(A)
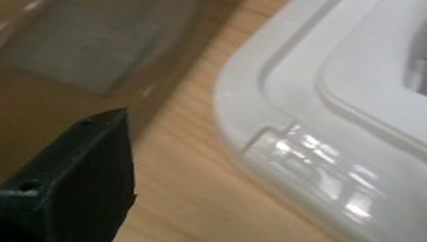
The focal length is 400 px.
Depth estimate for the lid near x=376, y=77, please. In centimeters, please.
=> 15.8 centimeters
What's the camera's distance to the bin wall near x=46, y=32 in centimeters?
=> 23.3 centimeters
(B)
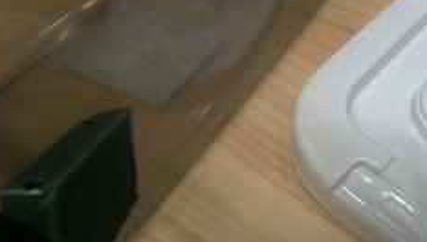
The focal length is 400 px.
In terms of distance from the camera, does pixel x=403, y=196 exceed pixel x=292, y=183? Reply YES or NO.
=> NO
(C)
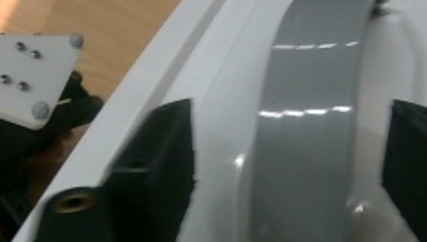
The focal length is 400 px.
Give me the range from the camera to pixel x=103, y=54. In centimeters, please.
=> 39.0 centimeters
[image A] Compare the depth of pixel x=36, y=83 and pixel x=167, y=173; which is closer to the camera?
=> pixel x=167, y=173
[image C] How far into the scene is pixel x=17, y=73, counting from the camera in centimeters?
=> 17.7 centimeters
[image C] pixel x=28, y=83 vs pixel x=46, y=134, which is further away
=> pixel x=46, y=134
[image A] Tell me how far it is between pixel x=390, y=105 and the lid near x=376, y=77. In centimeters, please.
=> 1.6 centimeters
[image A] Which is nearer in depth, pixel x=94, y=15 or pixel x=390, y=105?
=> pixel x=390, y=105
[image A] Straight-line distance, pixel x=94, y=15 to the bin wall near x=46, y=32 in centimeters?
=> 2.8 centimeters
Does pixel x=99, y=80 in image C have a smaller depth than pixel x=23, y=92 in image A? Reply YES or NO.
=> NO
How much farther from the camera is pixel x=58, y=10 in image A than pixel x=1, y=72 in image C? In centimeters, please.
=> 7.2 centimeters
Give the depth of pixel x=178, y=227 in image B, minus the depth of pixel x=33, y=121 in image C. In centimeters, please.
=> -3.5 centimeters
